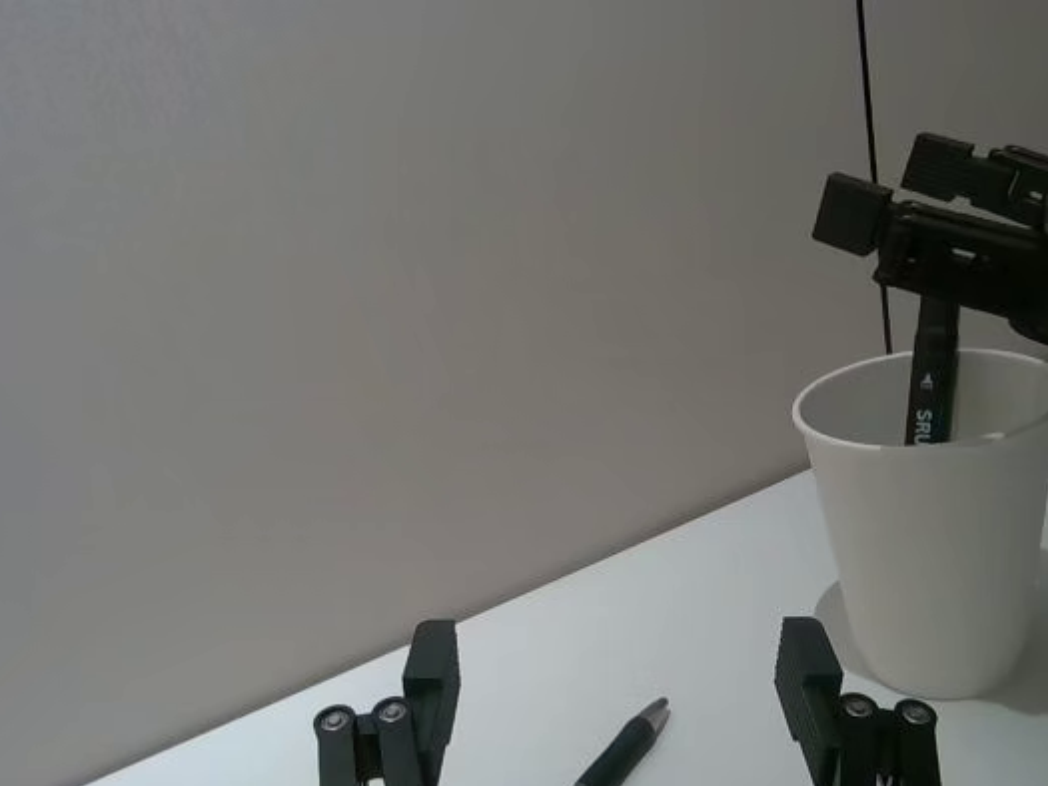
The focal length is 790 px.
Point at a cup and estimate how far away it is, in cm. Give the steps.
Location: (933, 523)
Edge pixels: (821, 500), (1040, 537)
Size in pixels = √((1040 - 821)² + (537 - 500)²) = 222 px
Real size ≈ 7.3 cm
Distance = focal length × real size / size in pixels = 790 × 7.3 / 222 = 26.0 cm
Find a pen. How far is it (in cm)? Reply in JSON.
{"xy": [599, 783], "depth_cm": 28.7}
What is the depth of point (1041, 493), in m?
0.256
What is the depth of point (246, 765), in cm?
35.7
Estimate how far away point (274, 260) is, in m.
0.336
